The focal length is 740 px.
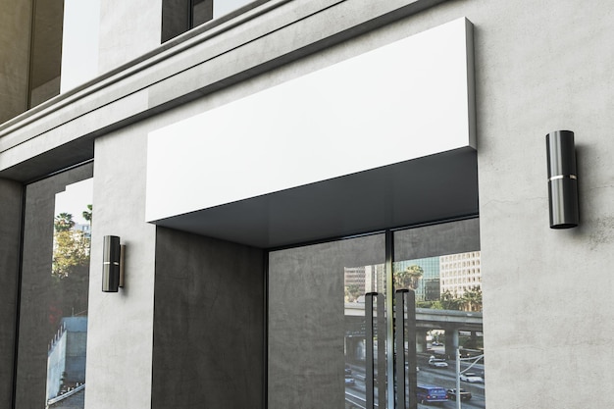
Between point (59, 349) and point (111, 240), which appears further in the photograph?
point (59, 349)

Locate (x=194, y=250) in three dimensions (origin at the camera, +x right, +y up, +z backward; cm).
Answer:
(-90, -37, -596)

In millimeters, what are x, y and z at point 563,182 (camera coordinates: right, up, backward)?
(1114, 94, -3213)

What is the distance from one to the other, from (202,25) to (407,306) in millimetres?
2556

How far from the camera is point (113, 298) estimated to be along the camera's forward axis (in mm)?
5812

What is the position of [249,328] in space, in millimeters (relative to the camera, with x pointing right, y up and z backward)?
(-503, -1082, -6480)

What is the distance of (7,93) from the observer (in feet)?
26.5

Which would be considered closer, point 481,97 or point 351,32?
point 481,97

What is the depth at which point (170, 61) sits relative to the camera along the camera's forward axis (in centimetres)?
566

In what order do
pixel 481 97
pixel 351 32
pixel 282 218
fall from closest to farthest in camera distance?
pixel 481 97 → pixel 351 32 → pixel 282 218

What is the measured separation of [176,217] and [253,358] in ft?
5.73

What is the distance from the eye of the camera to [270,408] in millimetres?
6496

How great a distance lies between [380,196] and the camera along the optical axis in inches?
186

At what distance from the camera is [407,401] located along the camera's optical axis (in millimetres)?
5426

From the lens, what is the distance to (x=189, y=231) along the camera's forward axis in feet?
19.4

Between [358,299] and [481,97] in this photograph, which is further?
[358,299]

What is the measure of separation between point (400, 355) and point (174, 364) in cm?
171

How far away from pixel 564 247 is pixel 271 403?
3843 mm

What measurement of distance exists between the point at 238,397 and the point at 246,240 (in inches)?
52.3

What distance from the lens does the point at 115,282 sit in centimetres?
568

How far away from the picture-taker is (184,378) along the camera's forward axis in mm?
5688

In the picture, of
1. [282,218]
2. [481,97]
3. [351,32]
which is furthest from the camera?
[282,218]

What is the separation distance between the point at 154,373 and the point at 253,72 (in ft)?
7.56
